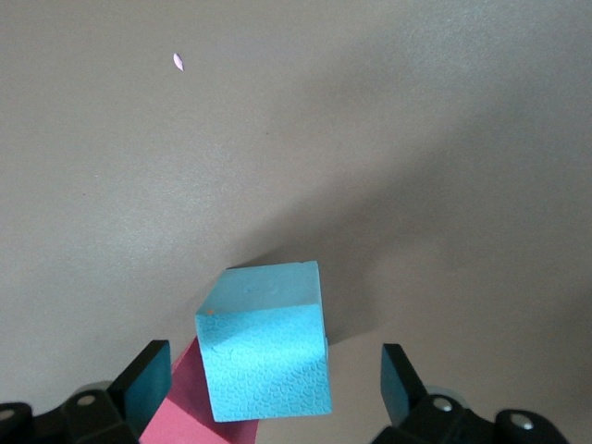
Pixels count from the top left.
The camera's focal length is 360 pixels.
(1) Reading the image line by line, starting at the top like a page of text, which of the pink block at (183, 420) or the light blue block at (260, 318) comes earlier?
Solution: the light blue block
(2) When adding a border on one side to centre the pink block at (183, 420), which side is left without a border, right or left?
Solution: right
